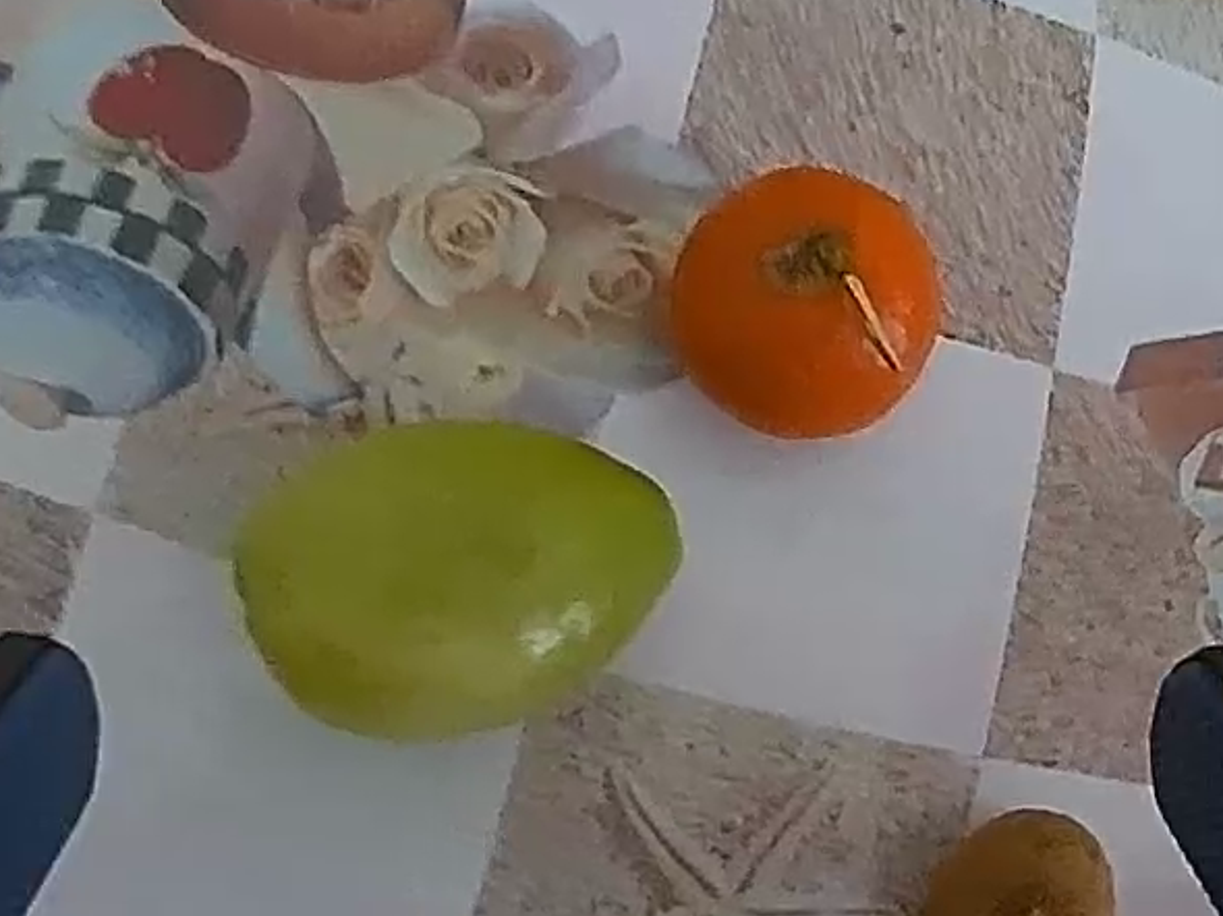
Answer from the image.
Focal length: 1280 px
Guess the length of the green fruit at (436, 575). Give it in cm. 5.3
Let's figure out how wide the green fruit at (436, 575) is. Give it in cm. 3.7
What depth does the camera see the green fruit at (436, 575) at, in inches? 5.5
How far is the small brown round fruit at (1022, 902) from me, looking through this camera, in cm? 14.6
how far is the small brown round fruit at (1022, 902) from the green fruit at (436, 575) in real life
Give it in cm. 8.8
